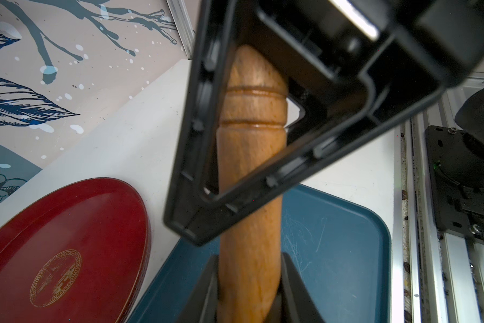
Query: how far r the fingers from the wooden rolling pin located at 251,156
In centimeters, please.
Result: 6 cm.
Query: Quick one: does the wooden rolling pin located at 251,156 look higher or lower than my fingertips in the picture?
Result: Higher.
